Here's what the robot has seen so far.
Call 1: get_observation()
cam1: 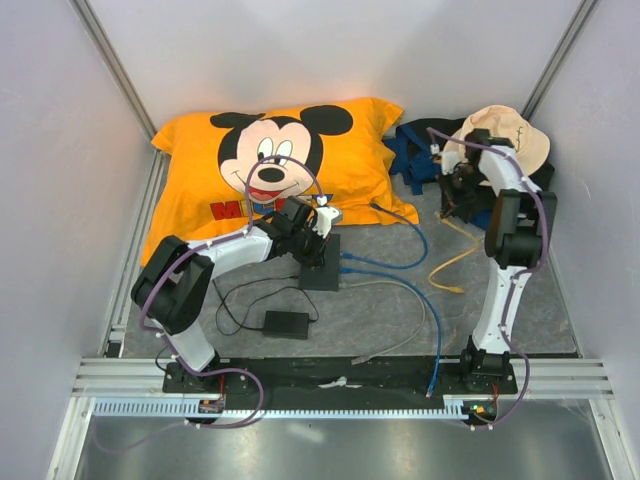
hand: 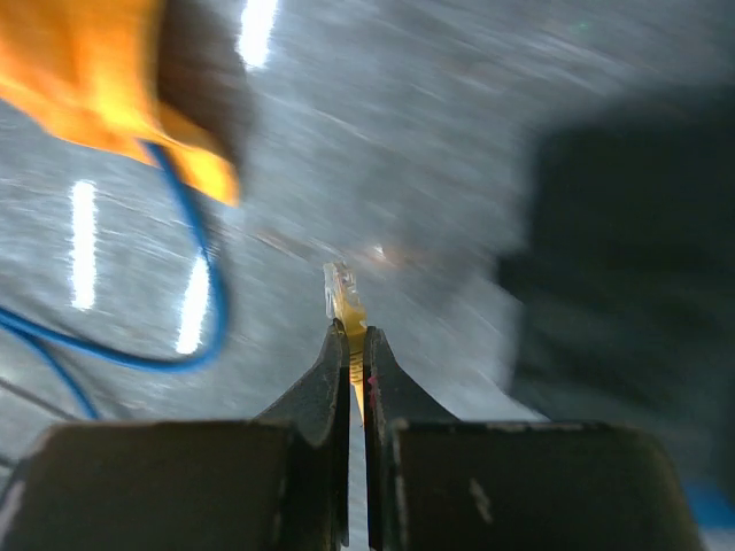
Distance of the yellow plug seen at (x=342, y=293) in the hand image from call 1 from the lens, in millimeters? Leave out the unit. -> 147
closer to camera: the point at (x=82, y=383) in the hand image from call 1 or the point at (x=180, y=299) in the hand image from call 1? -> point at (x=180, y=299) in the hand image from call 1
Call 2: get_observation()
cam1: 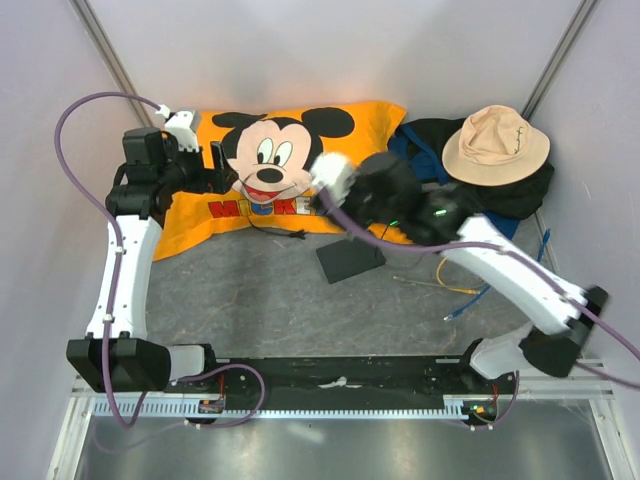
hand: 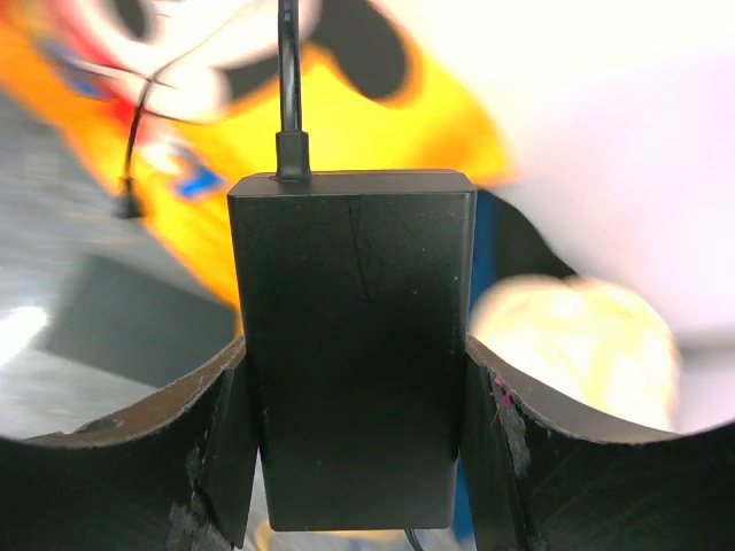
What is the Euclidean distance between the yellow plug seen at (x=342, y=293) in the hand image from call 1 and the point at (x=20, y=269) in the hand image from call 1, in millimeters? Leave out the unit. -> 197
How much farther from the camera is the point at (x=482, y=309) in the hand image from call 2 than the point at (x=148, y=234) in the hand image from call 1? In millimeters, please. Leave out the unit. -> 401
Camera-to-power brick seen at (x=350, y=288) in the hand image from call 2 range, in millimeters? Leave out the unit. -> 107
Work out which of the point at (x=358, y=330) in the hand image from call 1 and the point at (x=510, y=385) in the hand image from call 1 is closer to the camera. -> point at (x=358, y=330) in the hand image from call 1
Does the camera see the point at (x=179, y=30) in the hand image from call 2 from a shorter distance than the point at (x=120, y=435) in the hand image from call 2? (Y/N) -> N.
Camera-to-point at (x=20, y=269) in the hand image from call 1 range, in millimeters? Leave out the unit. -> 236
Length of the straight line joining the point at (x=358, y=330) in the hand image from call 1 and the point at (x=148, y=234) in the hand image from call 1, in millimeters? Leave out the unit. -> 118
